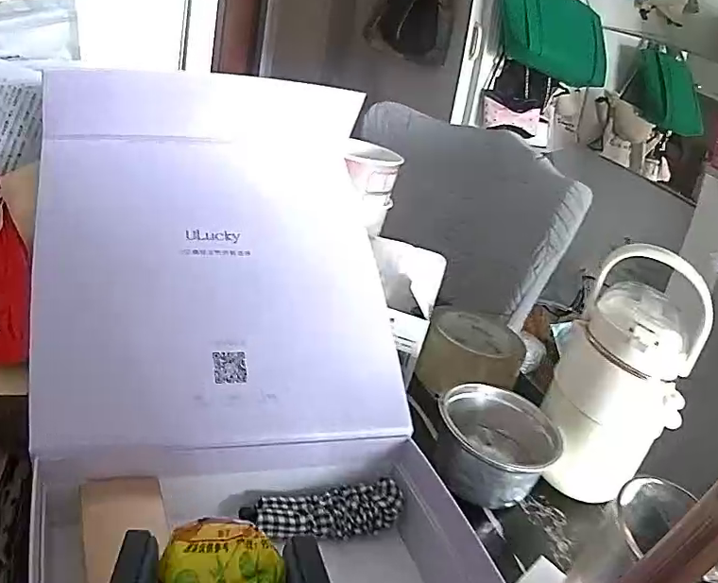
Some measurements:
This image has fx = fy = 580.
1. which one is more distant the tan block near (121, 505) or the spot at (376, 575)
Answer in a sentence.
Out of the tan block near (121, 505) and the spot at (376, 575), the one further from the camera is the spot at (376, 575).
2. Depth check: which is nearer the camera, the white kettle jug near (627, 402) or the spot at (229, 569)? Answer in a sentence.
Of the spot at (229, 569) and the white kettle jug near (627, 402), the one nearer the lens is the spot at (229, 569).
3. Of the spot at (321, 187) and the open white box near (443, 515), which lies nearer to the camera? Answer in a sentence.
Of the spot at (321, 187) and the open white box near (443, 515), the camera is closer to the open white box near (443, 515).
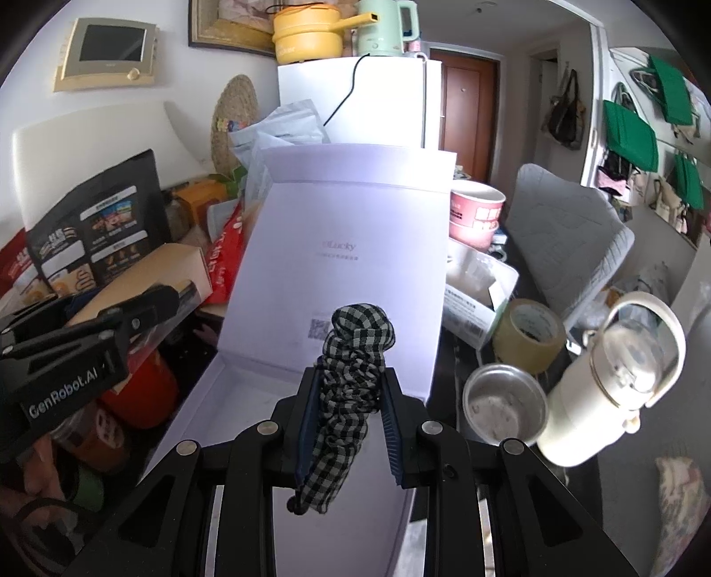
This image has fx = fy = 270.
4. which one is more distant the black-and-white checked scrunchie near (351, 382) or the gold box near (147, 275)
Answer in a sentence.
Out of the black-and-white checked scrunchie near (351, 382) and the gold box near (147, 275), the one further from the camera is the gold box.
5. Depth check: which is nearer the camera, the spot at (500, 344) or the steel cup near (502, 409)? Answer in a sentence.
Of the steel cup near (502, 409) and the spot at (500, 344), the one nearer the lens is the steel cup near (502, 409).
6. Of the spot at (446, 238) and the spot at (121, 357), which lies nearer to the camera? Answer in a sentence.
Of the spot at (446, 238) and the spot at (121, 357), the camera is closer to the spot at (121, 357).
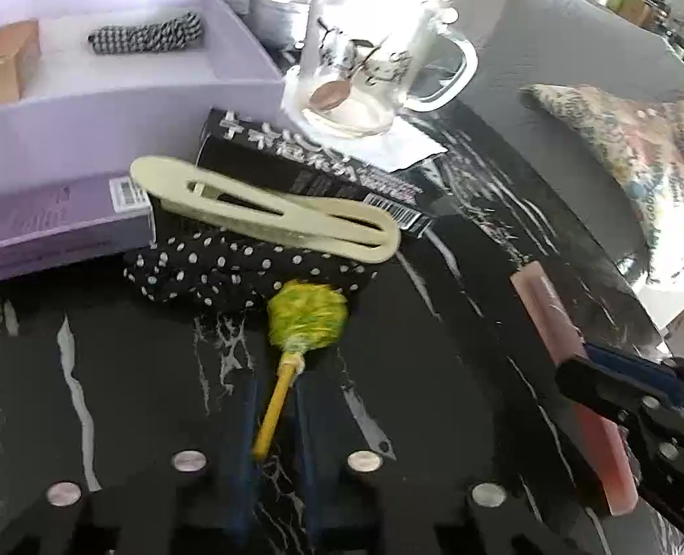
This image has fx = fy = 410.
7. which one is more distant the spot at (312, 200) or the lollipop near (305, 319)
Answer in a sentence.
Out of the spot at (312, 200) and the lollipop near (305, 319), the one further from the camera is the spot at (312, 200).
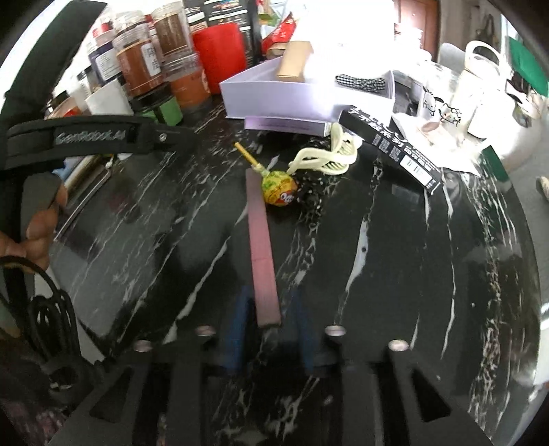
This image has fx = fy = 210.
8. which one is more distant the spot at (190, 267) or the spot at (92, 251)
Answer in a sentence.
Out of the spot at (190, 267) and the spot at (92, 251), the one further from the camera is the spot at (92, 251).
